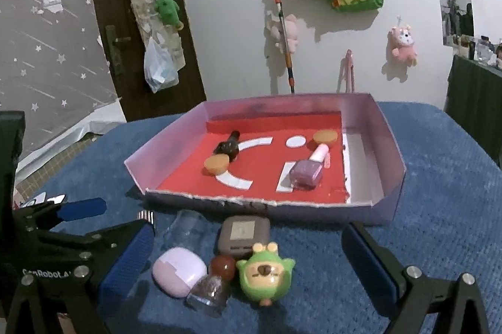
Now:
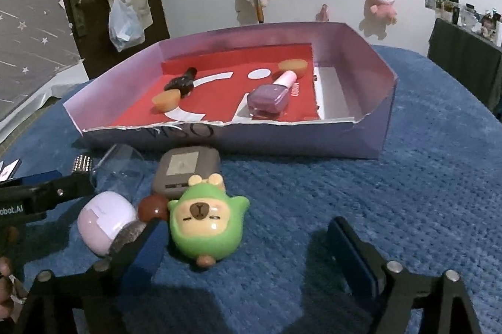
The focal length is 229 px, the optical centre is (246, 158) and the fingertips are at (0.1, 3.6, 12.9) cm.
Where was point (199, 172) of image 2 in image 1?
[258, 239]
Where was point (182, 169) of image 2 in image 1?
[243, 235]
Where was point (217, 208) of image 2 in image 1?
[275, 268]
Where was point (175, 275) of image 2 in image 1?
[239, 312]
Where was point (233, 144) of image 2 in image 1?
[281, 216]
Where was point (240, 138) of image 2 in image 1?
[288, 213]
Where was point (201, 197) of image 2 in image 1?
[265, 261]
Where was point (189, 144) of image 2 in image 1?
[245, 213]
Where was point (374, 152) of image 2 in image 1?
[387, 221]
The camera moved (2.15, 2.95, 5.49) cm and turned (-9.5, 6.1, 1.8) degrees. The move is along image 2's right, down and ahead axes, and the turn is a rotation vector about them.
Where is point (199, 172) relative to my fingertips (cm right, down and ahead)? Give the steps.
In image 1: (258, 239)
Lens distortion: small
Corrected for the turn = (258, 239) rotated by (9.5, -6.1, -1.8) degrees = (235, 198)
Disparity in x = 235 − 199 = 36 px
Pixels from centre = 235 − 246 = -11 px
Depth = (focal length × move right − pixels from centre × move ahead) ÷ disparity = (229 × 2.15 − (-11) × 5.49) ÷ 36 = (492.35 − (-60.39)) ÷ 36 = 552.74 ÷ 36 = 15.4 cm
Right of the camera = (x − centre x) × depth ÷ focal length = (199 − 246) × 15.4 ÷ 229 = -3.2 cm
Down from the camera = (y − centre y) × depth ÷ focal length = (172 − 158) × 15.4 ÷ 229 = 0.9 cm
From the fingertips = (right, down, depth) − fingertips = (-3.2, 0.9, 15.4) − (0.1, 3.6, 12.9) = (-3.3, -2.7, 2.5) cm
Between the fingers? no
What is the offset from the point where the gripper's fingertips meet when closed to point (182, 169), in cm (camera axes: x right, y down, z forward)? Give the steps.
In image 1: (243, 235)
Lens distortion: small
Corrected for the turn = (243, 235) rotated by (9.5, -6.1, -1.8) degrees = (221, 195)
Disparity in x = 221 − 182 = 39 px
Pixels from centre = 221 − 246 = -25 px
Depth = (focal length × move right − pixels from centre × move ahead) ÷ disparity = (229 × 2.15 − (-25) × 5.49) ÷ 39 = (492.35 − (-137.25)) ÷ 39 = 629.6 ÷ 39 = 16.1 cm
Right of the camera ≈ -4.7 cm
Down from the camera ≈ 0.8 cm
From the fingertips = (right, down, depth) − fingertips = (-4.7, 0.8, 16.1) − (0.1, 3.6, 12.9) = (-4.8, -2.8, 3.2) cm
Between the fingers? no
